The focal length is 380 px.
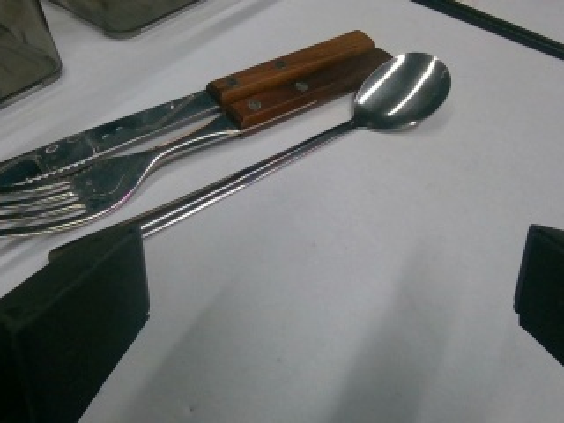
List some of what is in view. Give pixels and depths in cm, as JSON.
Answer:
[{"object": "metal spoon", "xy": [390, 89], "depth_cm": 18.0}]

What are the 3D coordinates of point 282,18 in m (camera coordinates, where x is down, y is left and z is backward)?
(-0.116, -0.001, -0.229)

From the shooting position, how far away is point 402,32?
0.780ft

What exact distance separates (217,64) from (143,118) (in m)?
0.056

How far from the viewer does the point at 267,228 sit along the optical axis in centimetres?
14.1

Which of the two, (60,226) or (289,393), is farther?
(60,226)

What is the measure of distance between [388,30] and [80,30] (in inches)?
6.91

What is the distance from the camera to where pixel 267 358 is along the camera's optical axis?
11.4 centimetres

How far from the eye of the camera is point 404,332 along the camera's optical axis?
12.4 centimetres

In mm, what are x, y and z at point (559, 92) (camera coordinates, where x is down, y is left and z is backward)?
(-71, -165, -219)

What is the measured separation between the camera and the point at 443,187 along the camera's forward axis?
163 millimetres

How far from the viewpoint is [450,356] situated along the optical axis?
0.396 ft

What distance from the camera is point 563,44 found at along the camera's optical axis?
0.253 m

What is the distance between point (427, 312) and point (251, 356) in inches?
2.41

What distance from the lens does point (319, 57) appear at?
0.628 feet

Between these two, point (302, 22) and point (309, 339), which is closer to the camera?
point (309, 339)

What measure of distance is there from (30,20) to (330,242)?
0.479ft
